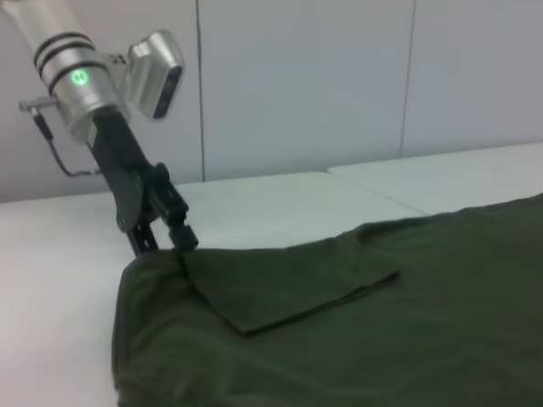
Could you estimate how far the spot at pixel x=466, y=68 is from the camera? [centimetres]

The camera is 105.9 centimetres from the spot at pixel x=466, y=68.

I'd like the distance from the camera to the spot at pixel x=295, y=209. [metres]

I'd say 0.742 metres.

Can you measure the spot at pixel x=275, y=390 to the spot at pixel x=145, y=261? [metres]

It's about 0.190 metres.

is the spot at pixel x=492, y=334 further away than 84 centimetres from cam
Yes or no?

no

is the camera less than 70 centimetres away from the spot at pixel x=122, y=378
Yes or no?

yes

